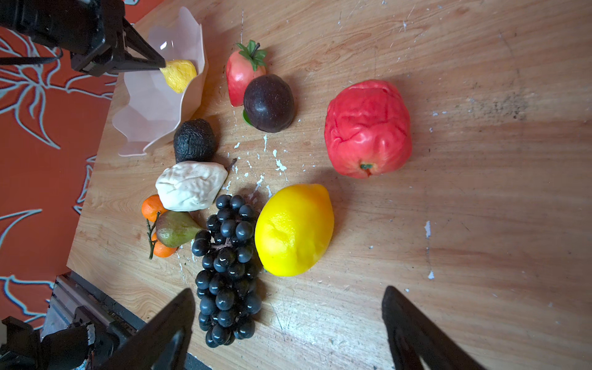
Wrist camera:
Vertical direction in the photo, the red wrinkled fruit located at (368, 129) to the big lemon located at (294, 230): down.
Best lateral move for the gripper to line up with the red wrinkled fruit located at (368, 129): right.
